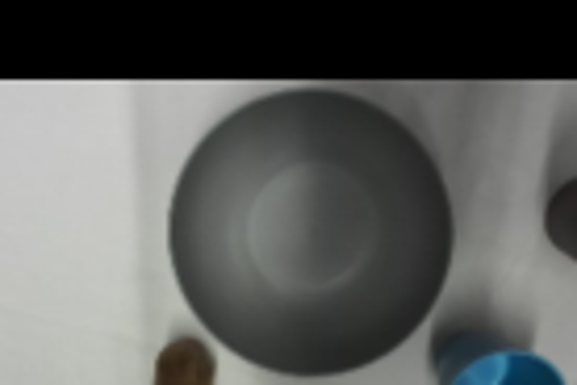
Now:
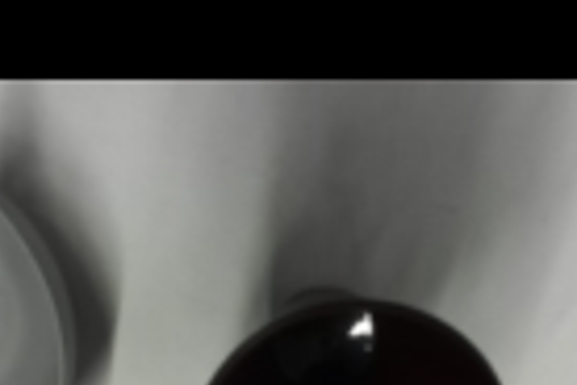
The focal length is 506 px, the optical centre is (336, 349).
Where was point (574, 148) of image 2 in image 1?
out of view
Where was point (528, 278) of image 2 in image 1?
out of view
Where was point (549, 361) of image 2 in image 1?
out of view
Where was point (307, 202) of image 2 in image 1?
[572, 112]
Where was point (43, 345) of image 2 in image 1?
[394, 243]
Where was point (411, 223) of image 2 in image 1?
out of view
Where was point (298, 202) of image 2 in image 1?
[566, 113]
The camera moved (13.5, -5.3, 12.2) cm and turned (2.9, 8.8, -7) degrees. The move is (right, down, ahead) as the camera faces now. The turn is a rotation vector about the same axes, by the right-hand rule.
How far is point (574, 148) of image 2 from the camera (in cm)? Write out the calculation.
In image 1: out of view, so can't triangulate
Estimated depth: about 25.1 cm
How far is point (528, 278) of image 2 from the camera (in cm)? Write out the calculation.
In image 1: out of view, so can't triangulate
Estimated depth: about 26.6 cm
